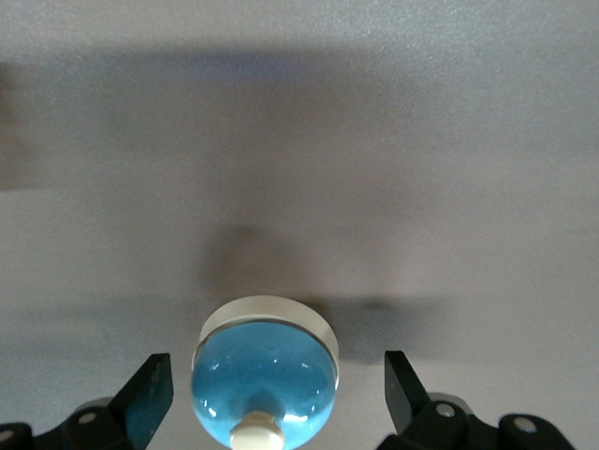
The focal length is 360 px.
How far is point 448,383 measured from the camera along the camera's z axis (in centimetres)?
16.8

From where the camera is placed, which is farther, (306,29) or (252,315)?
(252,315)

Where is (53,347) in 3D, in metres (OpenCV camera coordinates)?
(-0.116, 0.057, 0.168)

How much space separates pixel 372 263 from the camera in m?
0.14

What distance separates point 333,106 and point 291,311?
8.0 cm

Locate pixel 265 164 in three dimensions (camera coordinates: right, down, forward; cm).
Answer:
(-1.3, -2.2, 12.9)

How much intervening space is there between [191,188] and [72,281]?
70mm

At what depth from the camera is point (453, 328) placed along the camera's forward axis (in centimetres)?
15.5

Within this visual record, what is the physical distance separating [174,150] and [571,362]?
190mm

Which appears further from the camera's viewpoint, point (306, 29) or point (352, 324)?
point (352, 324)

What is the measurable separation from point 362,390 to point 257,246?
0.09 meters

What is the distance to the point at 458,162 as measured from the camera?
0.414ft

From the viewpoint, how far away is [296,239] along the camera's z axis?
14.1 cm

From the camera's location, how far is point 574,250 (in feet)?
0.45

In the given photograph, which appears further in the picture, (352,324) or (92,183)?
(352,324)

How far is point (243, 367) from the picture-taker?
0.419 ft

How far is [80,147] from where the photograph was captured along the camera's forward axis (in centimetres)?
12.9
